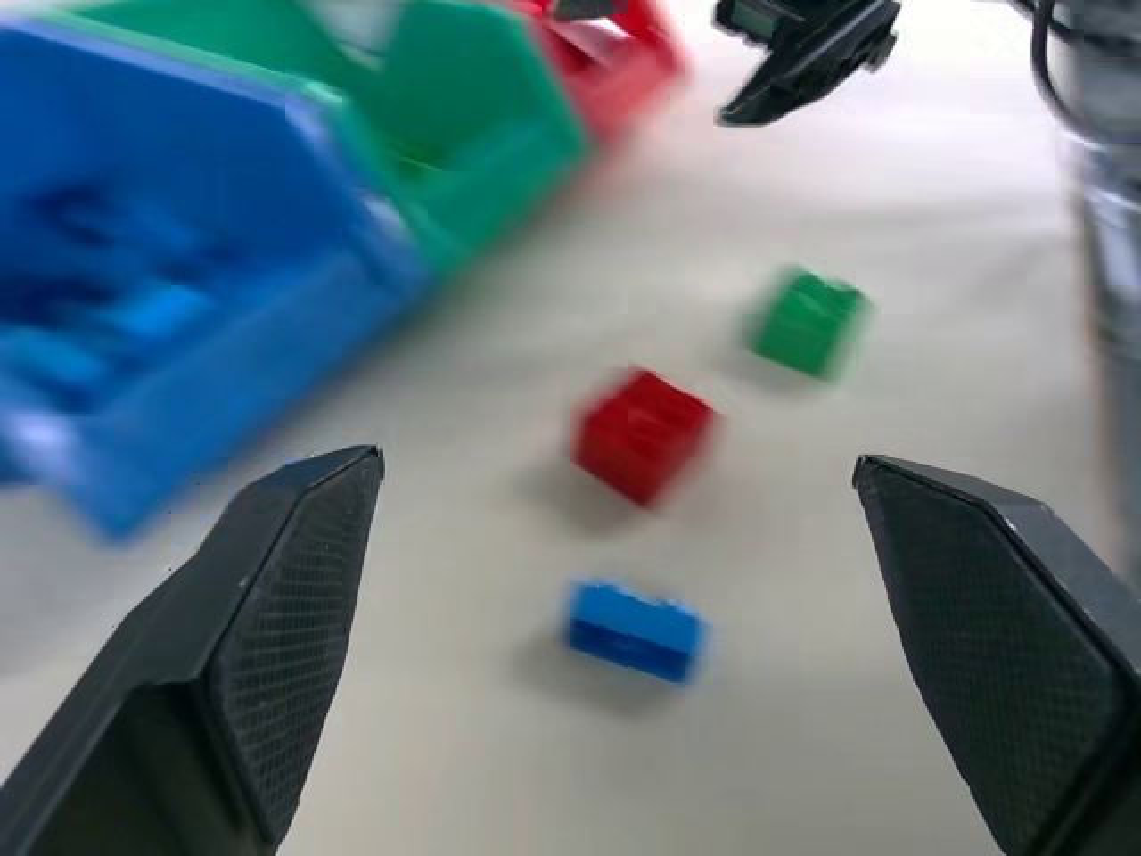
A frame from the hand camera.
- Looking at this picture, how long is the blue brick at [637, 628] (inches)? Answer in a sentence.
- The length of the blue brick at [637, 628] is about 1.2 in.
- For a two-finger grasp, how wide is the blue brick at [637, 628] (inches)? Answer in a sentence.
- Width-wise, the blue brick at [637, 628] comes in at 0.7 in.
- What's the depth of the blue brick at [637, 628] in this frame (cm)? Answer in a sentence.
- In this image, the depth of the blue brick at [637, 628] is roughly 16.1 cm.
